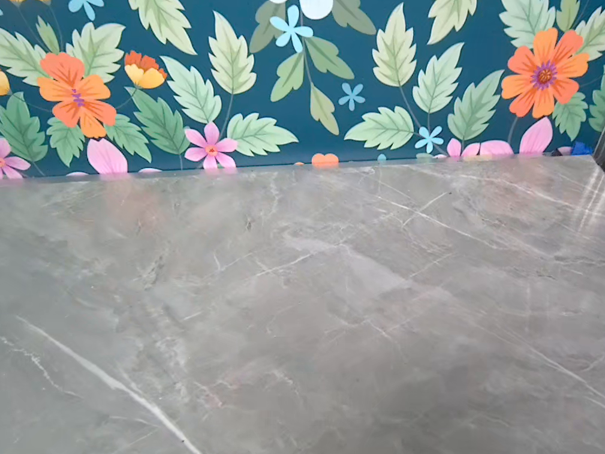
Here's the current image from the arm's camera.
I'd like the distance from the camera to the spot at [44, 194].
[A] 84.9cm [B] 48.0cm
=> B
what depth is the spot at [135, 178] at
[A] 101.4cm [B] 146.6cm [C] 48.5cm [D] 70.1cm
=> C
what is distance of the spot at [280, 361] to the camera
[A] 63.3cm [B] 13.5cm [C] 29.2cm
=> C
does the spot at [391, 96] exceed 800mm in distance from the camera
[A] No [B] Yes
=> A
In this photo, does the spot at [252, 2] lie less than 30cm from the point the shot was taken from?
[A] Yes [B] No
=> B
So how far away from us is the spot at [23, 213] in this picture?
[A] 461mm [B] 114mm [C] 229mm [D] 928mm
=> A
